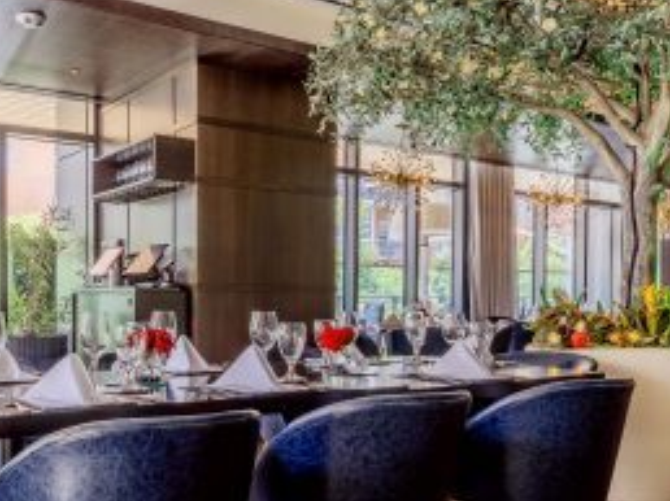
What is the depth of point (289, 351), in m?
2.82
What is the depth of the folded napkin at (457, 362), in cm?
311.8
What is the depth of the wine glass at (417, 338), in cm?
330.5
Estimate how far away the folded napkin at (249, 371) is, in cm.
270.1
